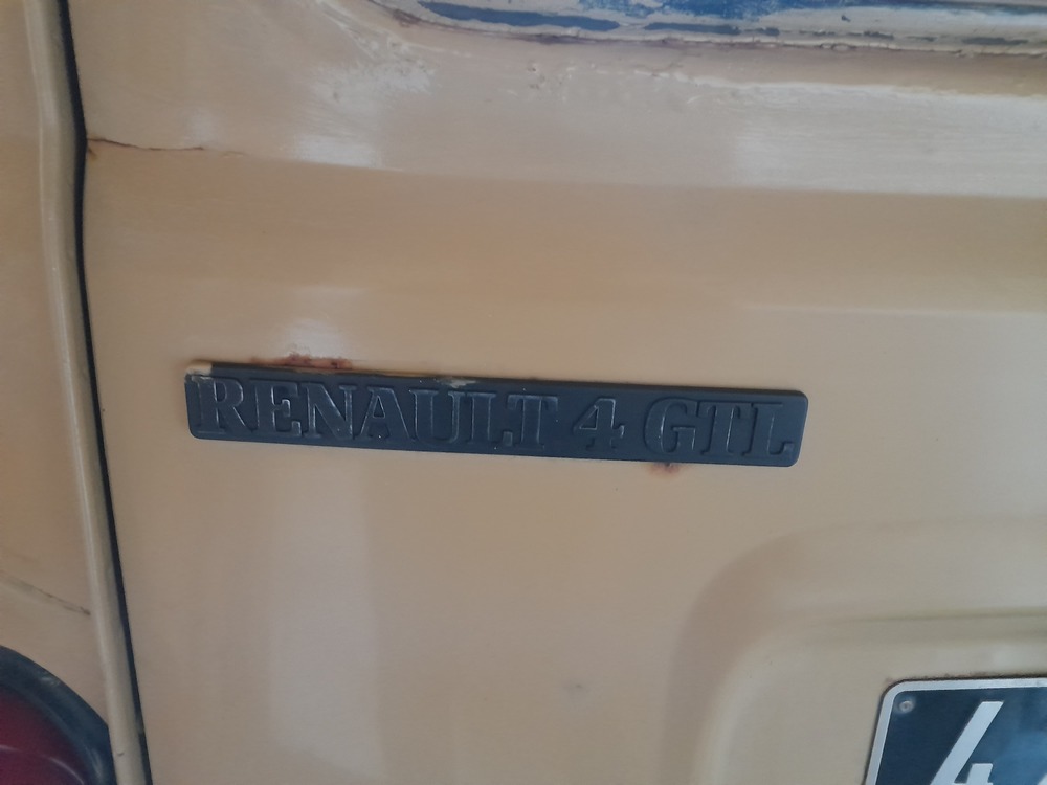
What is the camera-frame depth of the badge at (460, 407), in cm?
26.1
